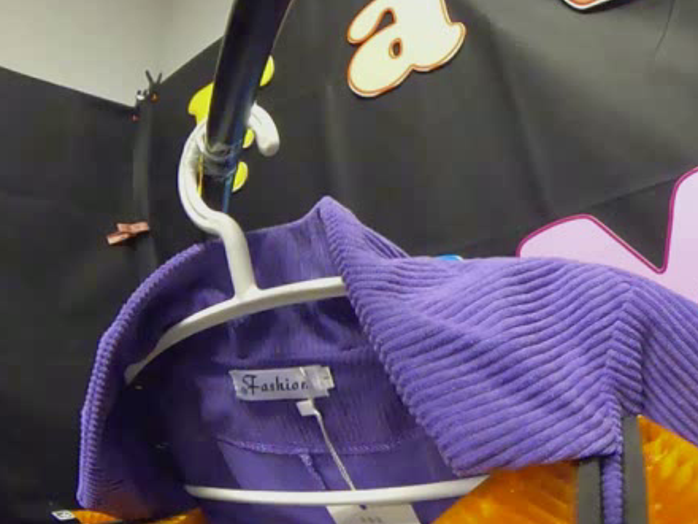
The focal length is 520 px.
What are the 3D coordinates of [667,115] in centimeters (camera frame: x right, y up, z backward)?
(38.5, 20.8, -51.3)

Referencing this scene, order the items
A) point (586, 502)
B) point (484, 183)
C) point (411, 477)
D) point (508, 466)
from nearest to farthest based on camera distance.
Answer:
point (586, 502) → point (508, 466) → point (411, 477) → point (484, 183)

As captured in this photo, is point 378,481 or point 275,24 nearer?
point 275,24

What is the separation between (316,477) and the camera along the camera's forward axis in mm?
195

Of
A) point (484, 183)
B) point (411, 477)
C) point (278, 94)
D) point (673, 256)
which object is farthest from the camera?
point (278, 94)

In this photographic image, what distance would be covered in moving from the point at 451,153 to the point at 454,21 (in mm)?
264

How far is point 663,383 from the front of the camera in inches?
4.77

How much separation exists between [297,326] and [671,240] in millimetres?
491

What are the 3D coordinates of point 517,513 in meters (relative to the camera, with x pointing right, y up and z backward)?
(0.029, -0.065, -0.099)

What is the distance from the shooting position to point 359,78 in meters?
0.839

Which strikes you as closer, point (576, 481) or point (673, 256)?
point (576, 481)

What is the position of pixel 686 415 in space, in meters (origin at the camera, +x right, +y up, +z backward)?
(0.088, -0.054, -0.116)

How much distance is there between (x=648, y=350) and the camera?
0.126 metres

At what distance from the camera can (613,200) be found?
1.798ft

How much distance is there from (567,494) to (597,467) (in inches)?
0.47

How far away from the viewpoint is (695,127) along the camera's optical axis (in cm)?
48.8

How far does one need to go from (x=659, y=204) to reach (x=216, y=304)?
522 millimetres

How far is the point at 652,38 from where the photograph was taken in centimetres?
53.4

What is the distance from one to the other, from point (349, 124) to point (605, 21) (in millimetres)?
453

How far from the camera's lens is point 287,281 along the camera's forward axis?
0.198 meters

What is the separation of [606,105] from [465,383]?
58.5 centimetres

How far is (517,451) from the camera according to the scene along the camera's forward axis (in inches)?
4.59
